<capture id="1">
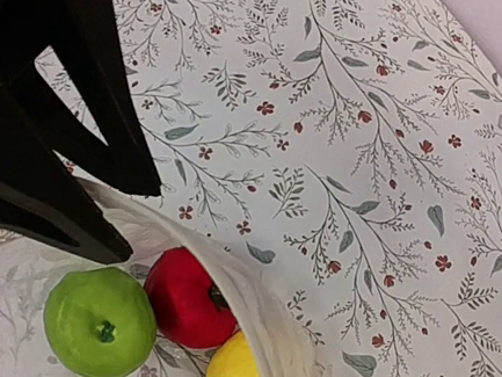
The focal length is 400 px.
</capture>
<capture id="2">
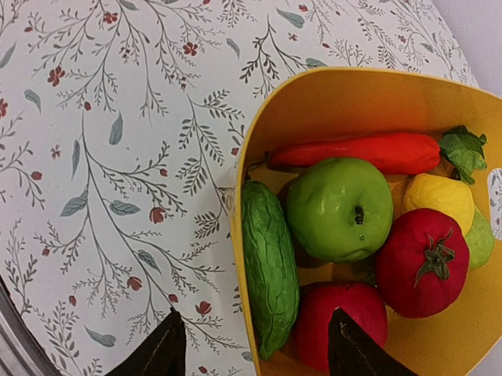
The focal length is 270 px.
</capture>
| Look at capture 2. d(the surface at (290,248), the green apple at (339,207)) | 2 in |
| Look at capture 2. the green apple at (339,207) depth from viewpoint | 6 in |
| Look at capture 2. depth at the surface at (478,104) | 6 in |
